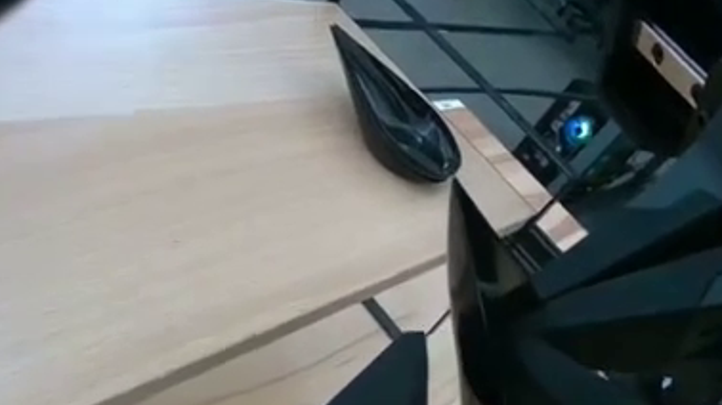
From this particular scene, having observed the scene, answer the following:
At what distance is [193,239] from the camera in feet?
0.750

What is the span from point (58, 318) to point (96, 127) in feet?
0.295

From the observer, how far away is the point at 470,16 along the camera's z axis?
4.024 metres

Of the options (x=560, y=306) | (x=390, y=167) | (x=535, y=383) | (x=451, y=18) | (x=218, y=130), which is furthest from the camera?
(x=451, y=18)

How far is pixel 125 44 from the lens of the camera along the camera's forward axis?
0.959 feet

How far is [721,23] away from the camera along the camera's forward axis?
166 millimetres

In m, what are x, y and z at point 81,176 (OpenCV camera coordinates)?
(-0.098, -0.008, 0.227)

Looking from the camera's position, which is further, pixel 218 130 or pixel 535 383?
pixel 218 130

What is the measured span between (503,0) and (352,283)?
15.567 feet

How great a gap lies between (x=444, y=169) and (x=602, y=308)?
0.200 m

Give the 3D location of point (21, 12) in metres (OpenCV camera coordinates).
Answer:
(-0.140, -0.078, 0.276)

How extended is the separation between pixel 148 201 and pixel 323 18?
0.221 metres

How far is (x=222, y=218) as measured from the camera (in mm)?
242

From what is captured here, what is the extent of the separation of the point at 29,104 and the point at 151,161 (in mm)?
46

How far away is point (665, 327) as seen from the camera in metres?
0.125

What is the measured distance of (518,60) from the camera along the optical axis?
3720 mm

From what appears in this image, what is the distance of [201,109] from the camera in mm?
284

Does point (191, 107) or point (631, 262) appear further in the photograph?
point (191, 107)

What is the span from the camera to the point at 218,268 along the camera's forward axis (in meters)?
0.223

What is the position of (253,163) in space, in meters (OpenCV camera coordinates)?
(-0.046, -0.016, 0.274)

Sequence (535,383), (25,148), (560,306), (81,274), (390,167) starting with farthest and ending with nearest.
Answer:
(390,167) > (25,148) > (81,274) > (560,306) > (535,383)

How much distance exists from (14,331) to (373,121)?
185 mm

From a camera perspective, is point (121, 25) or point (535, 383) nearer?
point (535, 383)
